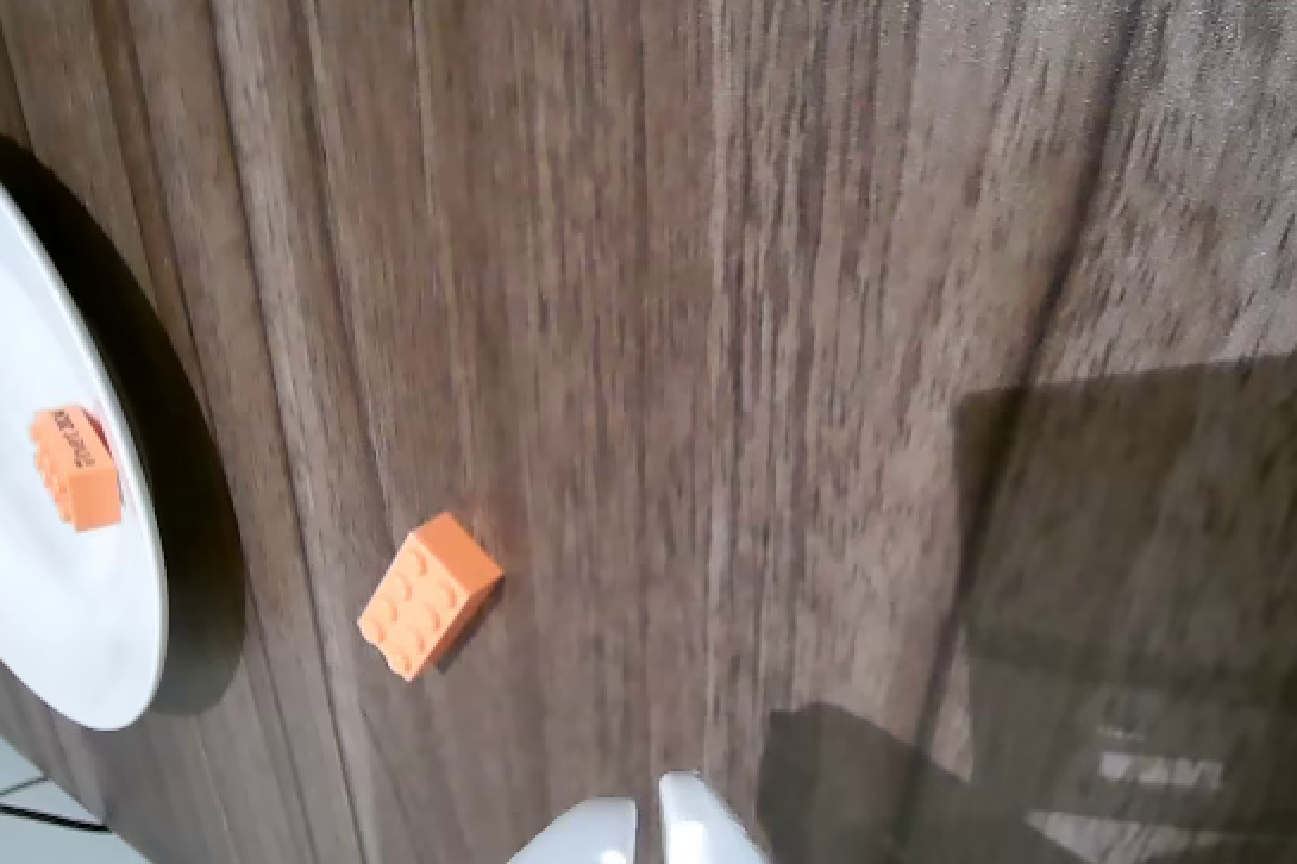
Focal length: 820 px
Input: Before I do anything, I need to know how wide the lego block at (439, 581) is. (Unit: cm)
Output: 1.9 cm.
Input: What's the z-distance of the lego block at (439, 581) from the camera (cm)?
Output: 16.0 cm.
